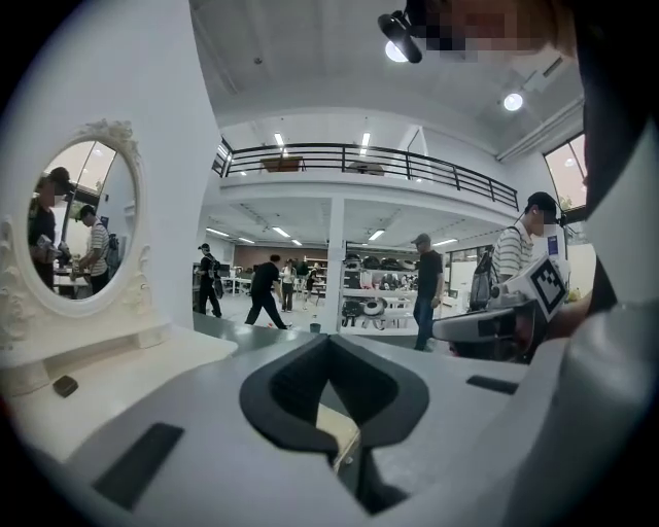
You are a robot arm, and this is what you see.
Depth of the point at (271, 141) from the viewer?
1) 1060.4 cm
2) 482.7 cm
2
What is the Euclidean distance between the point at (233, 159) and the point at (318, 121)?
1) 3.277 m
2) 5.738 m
1
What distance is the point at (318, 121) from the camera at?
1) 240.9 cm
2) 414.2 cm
2
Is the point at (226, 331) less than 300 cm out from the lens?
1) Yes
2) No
1
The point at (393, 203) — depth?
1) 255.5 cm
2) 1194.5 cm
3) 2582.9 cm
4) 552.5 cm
1
